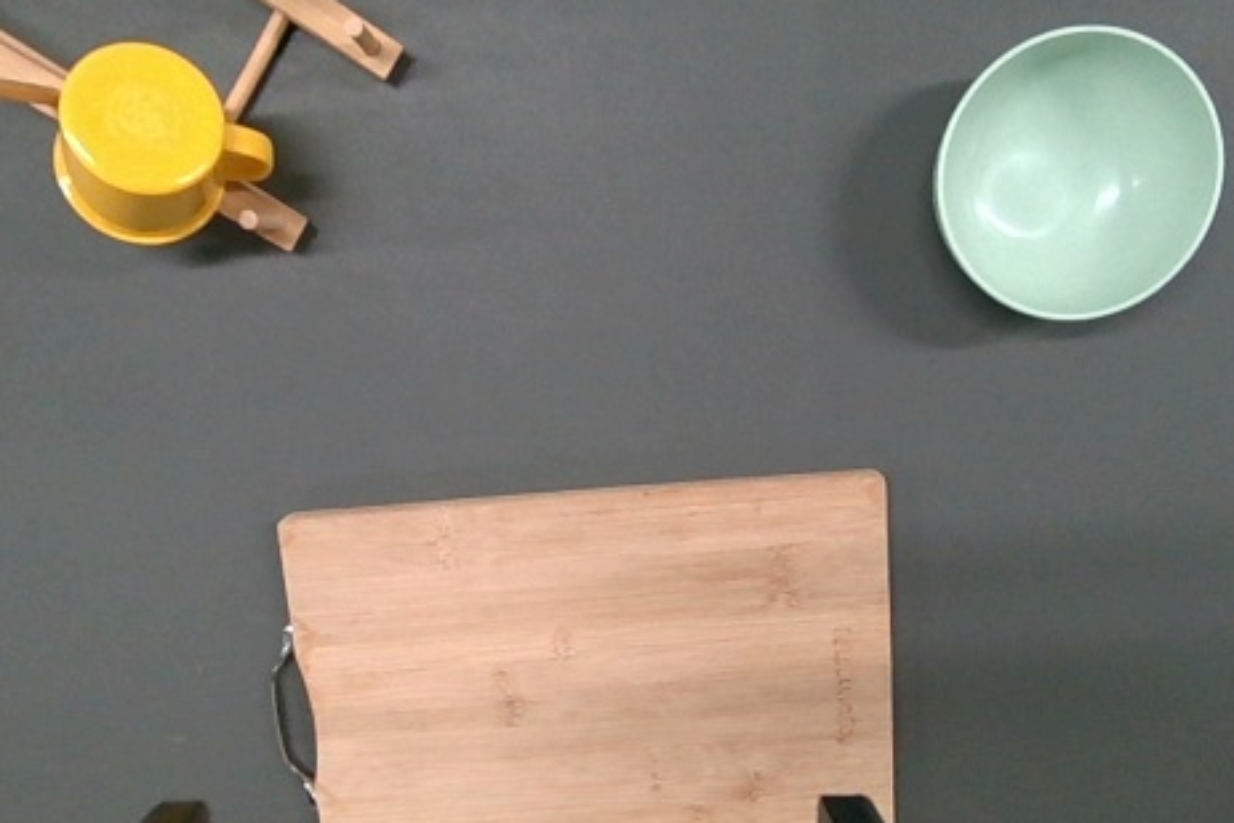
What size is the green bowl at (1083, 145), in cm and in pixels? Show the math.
True span ≈ 13.6 cm
Edge pixels: (1079, 27), (1079, 320)
Apparent span = 320 − 27 = 293 px
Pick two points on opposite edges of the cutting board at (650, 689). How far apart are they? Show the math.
True span ≈ 32.2 cm
Edge pixels: (313, 712), (887, 673)
Apparent span = √((887 − 313)² + (712 − 673)²) = 575 px
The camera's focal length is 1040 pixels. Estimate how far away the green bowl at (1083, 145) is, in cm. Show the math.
Distance from the camera = focal length × true span ÷ apparent span = 1040 × 13.6 ÷ 293 = 48.3 cm
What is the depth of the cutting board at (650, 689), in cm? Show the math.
Distance from the camera = focal length × true span ÷ apparent span = 1040 × 32.2 ÷ 575 = 58.2 cm
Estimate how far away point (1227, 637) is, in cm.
57.8
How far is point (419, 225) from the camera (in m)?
0.55
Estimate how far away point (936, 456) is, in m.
0.56
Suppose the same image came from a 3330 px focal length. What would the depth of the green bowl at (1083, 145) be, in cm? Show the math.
Distance from the camera = focal length × true span ÷ apparent span = 3330 × 13.6 ÷ 293 = 154.6 cm
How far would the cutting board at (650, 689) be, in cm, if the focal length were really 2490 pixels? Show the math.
Distance from the camera = focal length × true span ÷ apparent span = 2490 × 32.2 ÷ 575 = 139.4 cm
